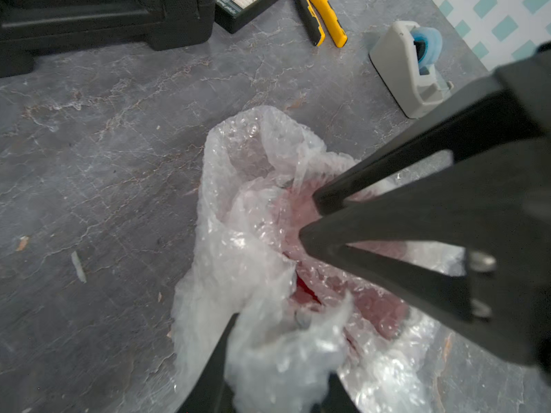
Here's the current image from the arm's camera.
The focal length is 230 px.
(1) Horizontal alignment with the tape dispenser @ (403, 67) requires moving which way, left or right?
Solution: right
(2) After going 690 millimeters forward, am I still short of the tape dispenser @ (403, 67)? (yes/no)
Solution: no
